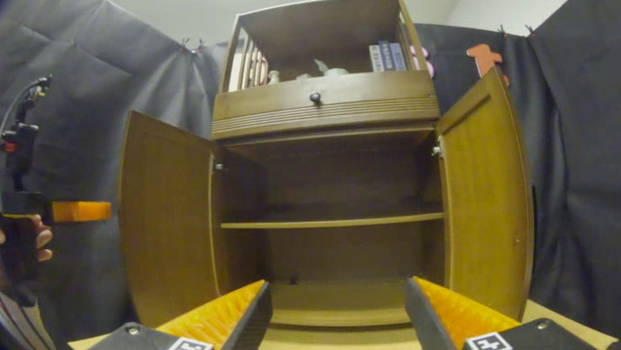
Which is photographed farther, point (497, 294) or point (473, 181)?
point (473, 181)

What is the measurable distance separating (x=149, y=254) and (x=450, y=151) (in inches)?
25.69

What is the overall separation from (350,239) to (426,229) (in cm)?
29.2

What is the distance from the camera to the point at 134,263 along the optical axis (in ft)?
1.17

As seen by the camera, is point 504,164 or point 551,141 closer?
point 504,164

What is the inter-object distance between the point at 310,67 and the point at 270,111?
0.56 m

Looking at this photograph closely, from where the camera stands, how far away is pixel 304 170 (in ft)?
3.14

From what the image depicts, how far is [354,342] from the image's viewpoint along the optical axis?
0.56 meters

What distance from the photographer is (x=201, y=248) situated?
0.56 m

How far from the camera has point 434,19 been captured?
2.05 metres

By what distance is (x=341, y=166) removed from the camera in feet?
3.06

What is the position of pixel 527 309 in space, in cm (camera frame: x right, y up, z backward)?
(64.9, -47.2, -47.4)

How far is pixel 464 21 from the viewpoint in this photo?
1641 mm

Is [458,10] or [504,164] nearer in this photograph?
[504,164]

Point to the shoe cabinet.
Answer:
[325,113]

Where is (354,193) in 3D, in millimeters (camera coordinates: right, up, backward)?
(158, -76, -911)

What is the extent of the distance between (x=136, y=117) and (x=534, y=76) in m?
1.51

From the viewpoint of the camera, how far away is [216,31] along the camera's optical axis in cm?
216.9

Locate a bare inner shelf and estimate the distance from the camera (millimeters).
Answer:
(333,222), 608 millimeters
